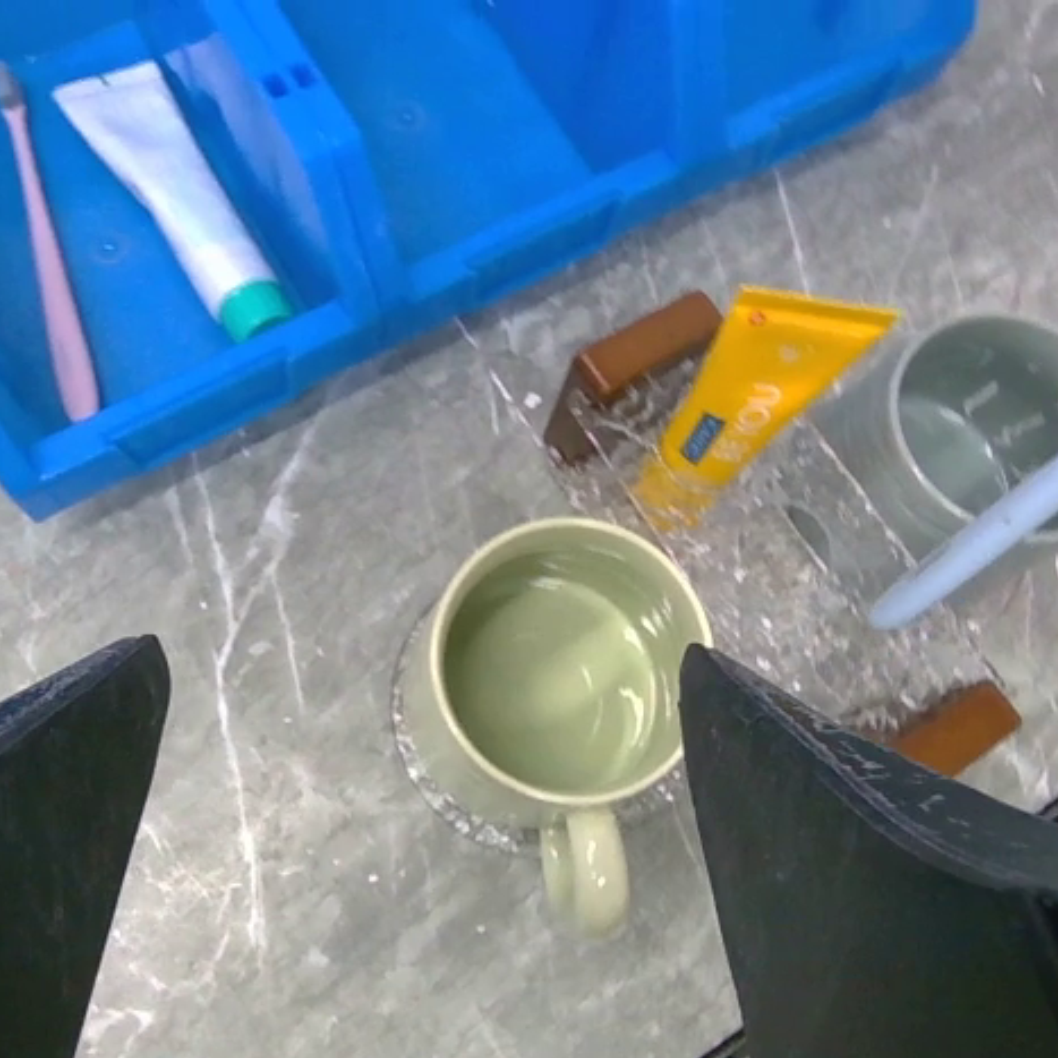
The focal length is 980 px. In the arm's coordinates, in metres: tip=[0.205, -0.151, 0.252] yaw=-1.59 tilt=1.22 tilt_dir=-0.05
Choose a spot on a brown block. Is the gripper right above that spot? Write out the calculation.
Brown block: at (952, 735)
Where the gripper would land: (386, 800)
Offset right in the image ≈ 0.183 m
Offset up in the image ≈ 0.016 m
Image right, in the arm's axes = (cos(yaw), sin(yaw)) = (cos(-1.59), sin(-1.59)) = (-0.019, -1.000)
Image up, in the arm's axes = (-sin(yaw), cos(yaw)) = (1.000, -0.019)
Move = offset right × image right + offset up × image up = 0.183 × (-0.019, -1.000) + 0.016 × (1.000, -0.019) = (0.013, -0.183) m
New position = tip + move = (0.205, -0.151) + (0.013, -0.183) = (0.218, -0.334) m
Length of the move = √(0.013² + (-0.183)²) = 0.183 m
Lined up (within 0.02 m)? 0.183 ≥ 0.02, so no
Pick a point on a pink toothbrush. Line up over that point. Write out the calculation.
Pink toothbrush: at (57, 300)
Where the gripper would land: (386, 800)
Offset right in the image ≈ -0.147 m
Offset up in the image ≈ 0.202 m
Image right, in the arm's axes = (cos(yaw), sin(yaw)) = (cos(-1.59), sin(-1.59)) = (-0.019, -1.000)
Image up, in the arm's axes = (-sin(yaw), cos(yaw)) = (1.000, -0.019)
Move = offset right × image right + offset up × image up = -0.147 × (-0.019, -1.000) + 0.202 × (1.000, -0.019) = (0.205, 0.143) m
New position = tip + move = (0.205, -0.151) + (0.205, 0.143) = (0.410, -0.008) m
Length of the move = √(0.205² + 0.143²) = 0.250 m
Lined up before the move (within 0.02 m)? 0.250 ≥ 0.02, so no
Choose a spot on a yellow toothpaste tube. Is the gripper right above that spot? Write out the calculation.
Yellow toothpaste tube: at (791, 338)
Where the gripper would land: (386, 800)
Offset right in the image ≈ 0.110 m
Offset up in the image ≈ 0.118 m
Image right, in the arm's axes = (cos(yaw), sin(yaw)) = (cos(-1.59), sin(-1.59)) = (-0.019, -1.000)
Image up, in the arm's axes = (-sin(yaw), cos(yaw)) = (1.000, -0.019)
Move = offset right × image right + offset up × image up = 0.110 × (-0.019, -1.000) + 0.118 × (1.000, -0.019) = (0.116, -0.112) m
New position = tip + move = (0.205, -0.151) + (0.116, -0.112) = (0.321, -0.263) m
Length of the move = √(0.116² + (-0.112)²) = 0.161 m
Lined up (within 0.02 m)? 0.161 ≥ 0.02, so no
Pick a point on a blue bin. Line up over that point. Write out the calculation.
Blue bin: at (445, 137)
Where the gripper would land: (386, 800)
Offset right in the image ≈ 0.017 m
Offset up in the image ≈ 0.304 m
Image right, in the arm's axes = (cos(yaw), sin(yaw)) = (cos(-1.59), sin(-1.59)) = (-0.019, -1.000)
Image up, in the arm's axes = (-sin(yaw), cos(yaw)) = (1.000, -0.019)
Move = offset right × image right + offset up × image up = 0.017 × (-0.019, -1.000) + 0.304 × (1.000, -0.019) = (0.304, -0.023) m
New position = tip + move = (0.205, -0.151) + (0.304, -0.023) = (0.509, -0.174) m
Length of the move = √(0.304² + (-0.023)²) = 0.305 m
Lined up before the move (within 0.02 m)? 0.305 ≥ 0.02, so no
